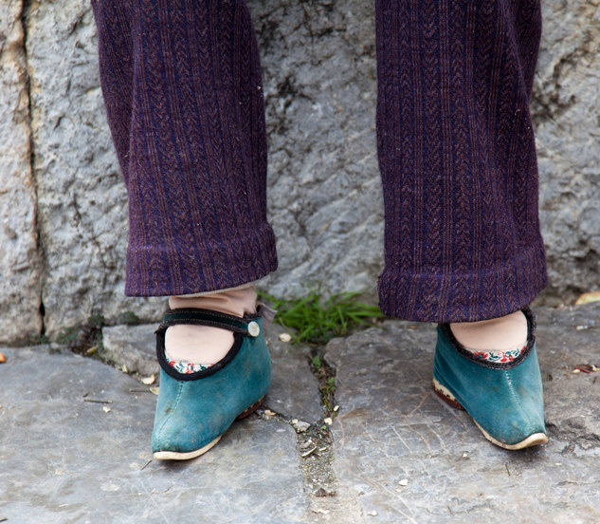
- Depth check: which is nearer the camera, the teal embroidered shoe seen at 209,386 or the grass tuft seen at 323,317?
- Looks like the teal embroidered shoe.
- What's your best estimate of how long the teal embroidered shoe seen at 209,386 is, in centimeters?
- 17 cm, roughly.
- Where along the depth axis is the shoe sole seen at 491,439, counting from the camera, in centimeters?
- Somewhere near 78 cm.
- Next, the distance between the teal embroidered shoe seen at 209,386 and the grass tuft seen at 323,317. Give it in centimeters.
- Approximately 30 cm.
